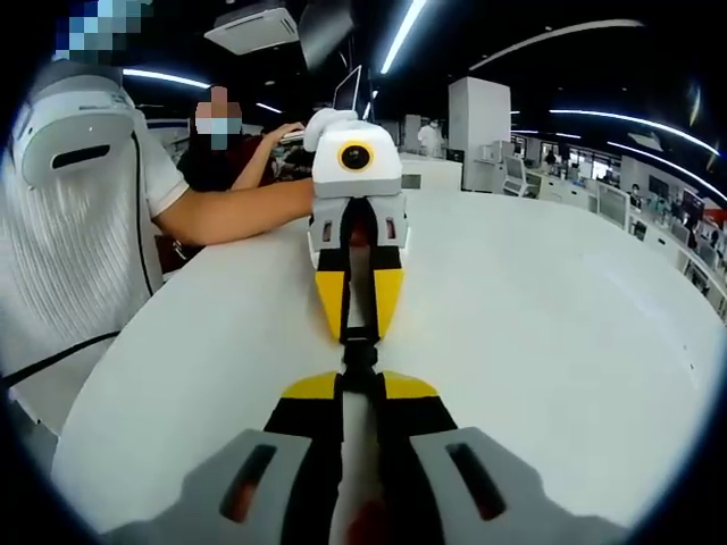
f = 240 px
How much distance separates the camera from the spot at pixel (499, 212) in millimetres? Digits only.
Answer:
440
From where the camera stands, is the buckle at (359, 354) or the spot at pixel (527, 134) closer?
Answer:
buckle at (359, 354)
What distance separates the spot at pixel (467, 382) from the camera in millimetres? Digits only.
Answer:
122
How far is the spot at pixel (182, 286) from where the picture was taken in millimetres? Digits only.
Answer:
224
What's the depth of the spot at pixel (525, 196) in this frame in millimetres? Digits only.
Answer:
2517
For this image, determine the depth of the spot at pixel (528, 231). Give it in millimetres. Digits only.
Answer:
346
